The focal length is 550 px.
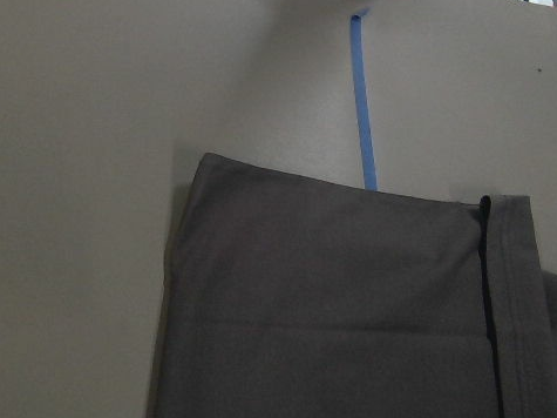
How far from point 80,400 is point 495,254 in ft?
1.00

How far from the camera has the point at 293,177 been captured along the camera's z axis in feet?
1.24

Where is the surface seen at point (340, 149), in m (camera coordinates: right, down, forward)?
(0.046, -0.044, 0.406)

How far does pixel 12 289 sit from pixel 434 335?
270 millimetres

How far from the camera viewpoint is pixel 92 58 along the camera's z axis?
1.191ft

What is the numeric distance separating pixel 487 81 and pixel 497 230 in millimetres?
140

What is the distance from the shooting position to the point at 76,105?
348 millimetres

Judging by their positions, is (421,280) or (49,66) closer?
(49,66)

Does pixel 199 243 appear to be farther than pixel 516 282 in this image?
No

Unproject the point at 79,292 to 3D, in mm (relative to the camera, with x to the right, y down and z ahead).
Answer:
(-115, 49, 309)

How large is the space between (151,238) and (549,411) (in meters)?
0.29

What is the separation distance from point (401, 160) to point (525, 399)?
7.39 inches

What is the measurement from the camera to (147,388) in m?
0.30

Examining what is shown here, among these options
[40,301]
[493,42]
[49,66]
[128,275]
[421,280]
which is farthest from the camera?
[493,42]

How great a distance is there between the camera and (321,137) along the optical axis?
0.40 metres

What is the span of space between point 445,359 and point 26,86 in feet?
1.08

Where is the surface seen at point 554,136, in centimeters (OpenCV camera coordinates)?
(23.6, -6.2, 48.5)

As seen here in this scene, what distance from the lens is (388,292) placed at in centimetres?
37.6

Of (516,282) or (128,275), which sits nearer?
(128,275)

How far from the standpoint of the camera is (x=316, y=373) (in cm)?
33.9

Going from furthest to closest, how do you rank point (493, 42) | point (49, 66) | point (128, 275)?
1. point (493, 42)
2. point (49, 66)
3. point (128, 275)

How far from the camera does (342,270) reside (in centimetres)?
37.1

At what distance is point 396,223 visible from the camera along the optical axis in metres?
0.40
